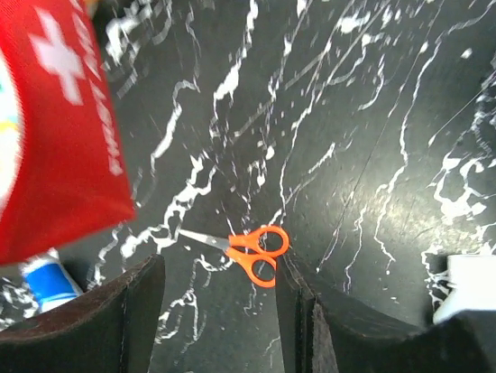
Q1. Give me the depth of the scissors @ 240,240. Tell me briefly.
A1. Its depth is about 278 millimetres.

Q2. I need to line up with the scissors @ 240,240. How far sideways? Tell me briefly.
A2. It comes to 11 millimetres to the right.

